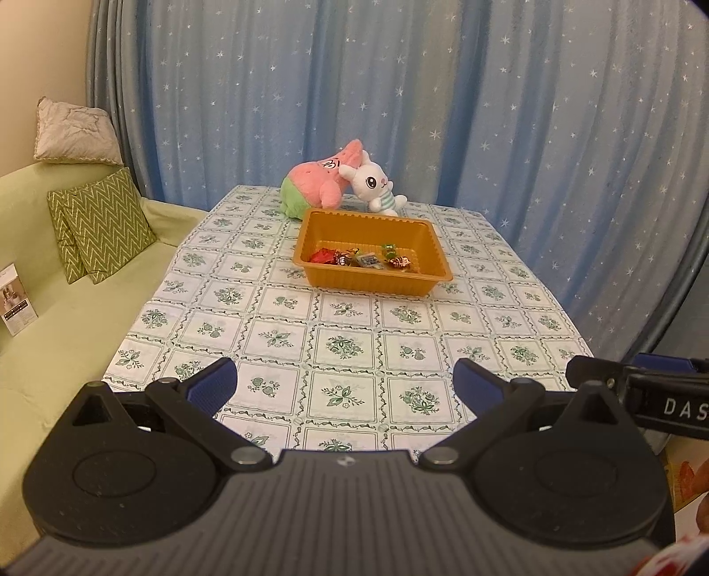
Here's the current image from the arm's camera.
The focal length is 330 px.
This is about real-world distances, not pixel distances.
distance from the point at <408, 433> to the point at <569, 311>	123.1 cm
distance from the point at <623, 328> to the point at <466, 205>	92.6 cm
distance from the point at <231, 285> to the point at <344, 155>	43.8 cm
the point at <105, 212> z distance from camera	102.8 cm
